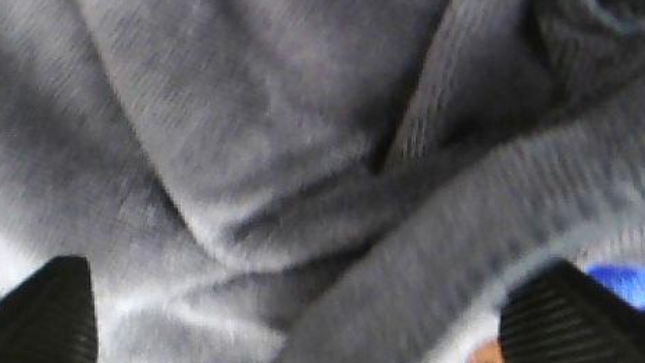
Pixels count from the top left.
Was the camera aimed too far left to have the towel at pixel x=199, y=25 centred?

No.

Should a rope on the towel at pixel x=199, y=25 be pulled rightwards to centre it in the frame?

Yes.

